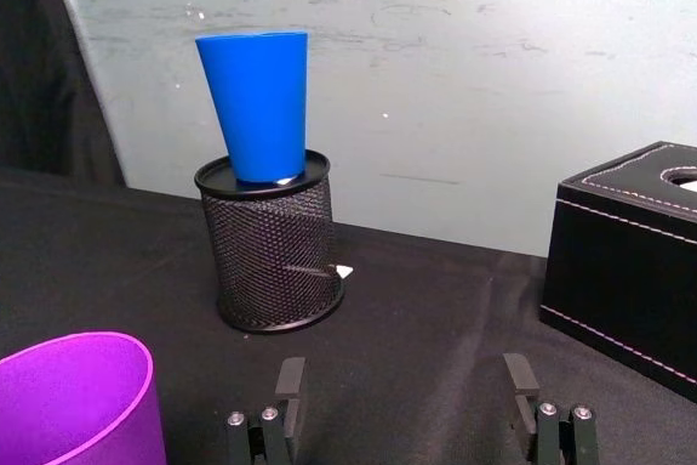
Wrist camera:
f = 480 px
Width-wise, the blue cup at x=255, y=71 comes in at 5.0 centimeters.
